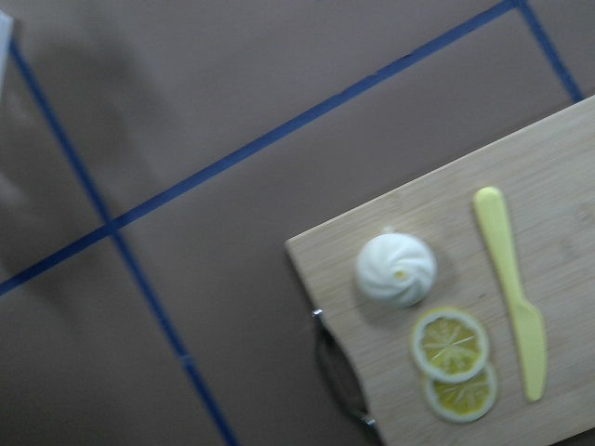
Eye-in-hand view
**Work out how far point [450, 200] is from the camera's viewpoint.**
0.351m.

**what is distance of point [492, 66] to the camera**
0.359m.

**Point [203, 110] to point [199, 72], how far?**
0.033m.

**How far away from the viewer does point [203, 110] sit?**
0.380m.

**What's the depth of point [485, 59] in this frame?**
0.359m.

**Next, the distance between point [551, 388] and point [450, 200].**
0.172m.

